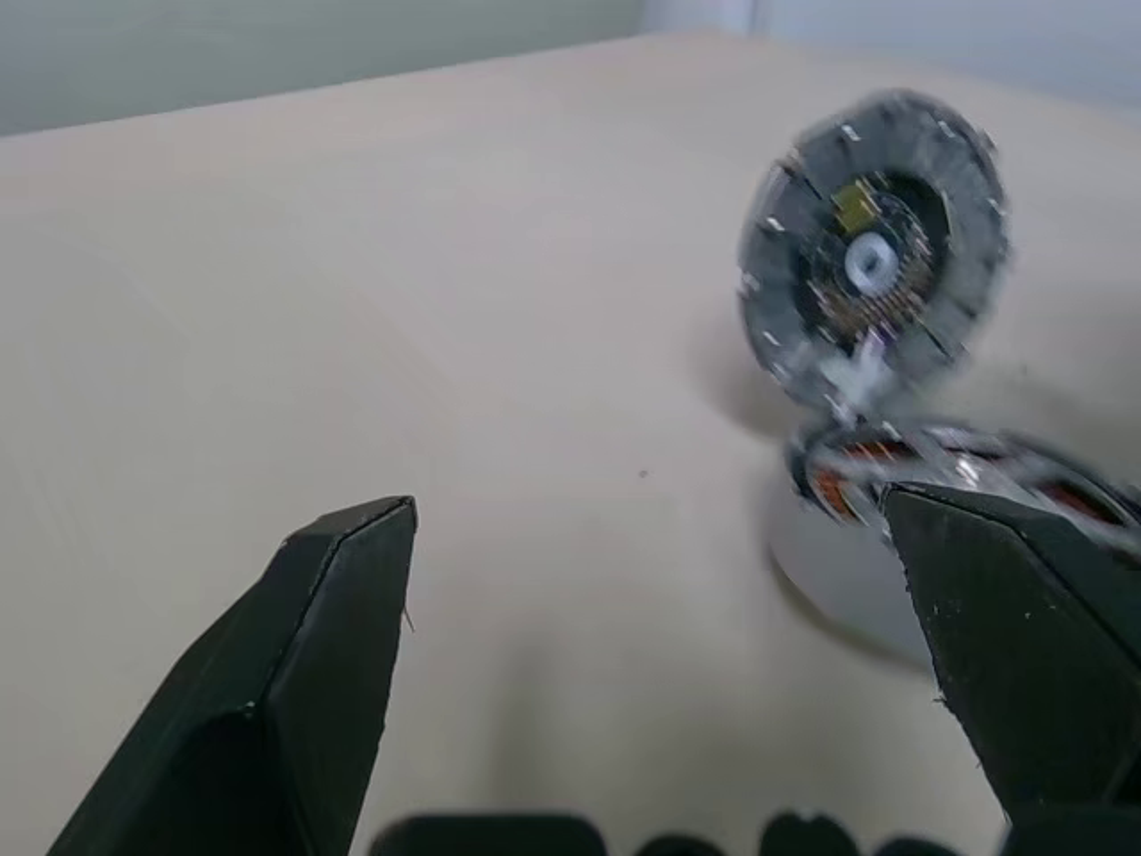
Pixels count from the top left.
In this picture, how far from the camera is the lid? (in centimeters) 19.5
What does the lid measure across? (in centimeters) 7.1
